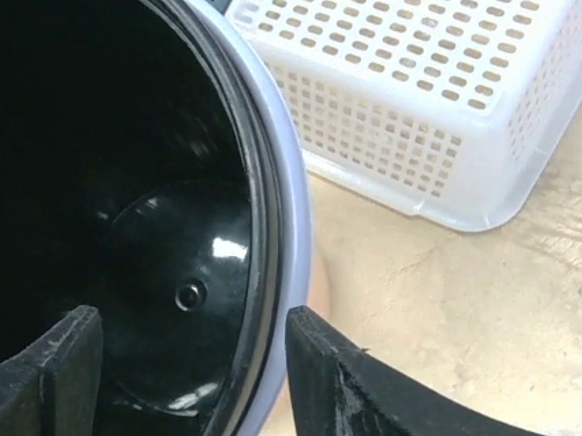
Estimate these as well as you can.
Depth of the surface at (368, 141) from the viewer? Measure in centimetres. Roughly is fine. about 43 cm
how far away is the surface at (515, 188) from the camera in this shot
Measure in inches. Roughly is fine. about 18 in
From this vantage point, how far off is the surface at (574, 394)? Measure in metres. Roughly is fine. about 0.42 m
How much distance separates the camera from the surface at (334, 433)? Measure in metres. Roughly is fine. about 0.10 m
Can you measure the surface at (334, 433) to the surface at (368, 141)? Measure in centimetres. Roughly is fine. about 35 cm
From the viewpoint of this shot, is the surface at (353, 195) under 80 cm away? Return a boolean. true
